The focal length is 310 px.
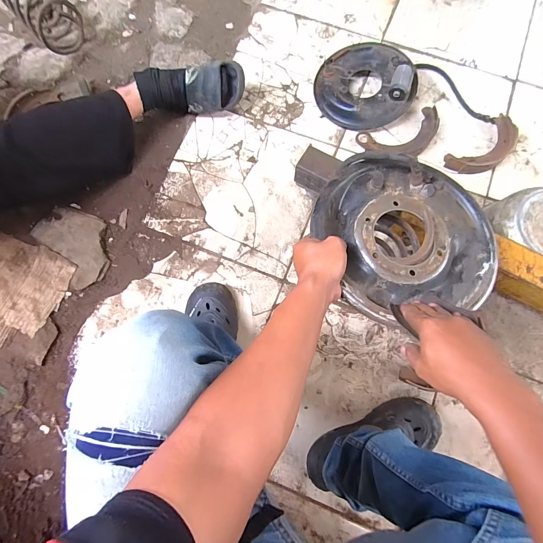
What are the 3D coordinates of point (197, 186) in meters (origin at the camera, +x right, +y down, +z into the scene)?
(-0.195, -0.224, 0.819)

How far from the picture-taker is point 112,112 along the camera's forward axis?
0.730 metres

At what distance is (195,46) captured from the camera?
0.903 meters

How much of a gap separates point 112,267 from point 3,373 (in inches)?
12.58

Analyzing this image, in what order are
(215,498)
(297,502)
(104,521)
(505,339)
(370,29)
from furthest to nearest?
1. (370,29)
2. (505,339)
3. (297,502)
4. (215,498)
5. (104,521)

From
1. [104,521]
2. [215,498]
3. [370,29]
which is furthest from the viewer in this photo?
[370,29]

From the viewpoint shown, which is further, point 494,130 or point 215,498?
point 494,130

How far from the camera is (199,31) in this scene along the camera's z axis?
0.919 meters

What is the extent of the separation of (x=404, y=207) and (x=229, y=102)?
1.905ft

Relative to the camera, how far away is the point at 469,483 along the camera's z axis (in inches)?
14.99

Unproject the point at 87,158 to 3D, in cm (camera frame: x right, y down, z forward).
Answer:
(-44.2, -27.2, 74.9)

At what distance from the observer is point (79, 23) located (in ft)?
2.893

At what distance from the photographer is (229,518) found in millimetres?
218

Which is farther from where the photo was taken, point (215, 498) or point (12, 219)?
point (12, 219)

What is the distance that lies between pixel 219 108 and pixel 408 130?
0.508 meters

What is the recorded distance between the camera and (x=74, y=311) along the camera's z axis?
2.427 ft

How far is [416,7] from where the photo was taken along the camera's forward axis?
36.97 inches

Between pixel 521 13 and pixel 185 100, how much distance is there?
103.6cm

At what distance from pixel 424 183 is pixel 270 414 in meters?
0.415

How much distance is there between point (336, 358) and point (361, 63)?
0.790 m

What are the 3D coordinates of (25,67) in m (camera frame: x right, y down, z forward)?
(-0.701, -0.580, 0.888)

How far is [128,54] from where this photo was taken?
906mm

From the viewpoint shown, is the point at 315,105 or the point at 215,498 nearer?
the point at 215,498
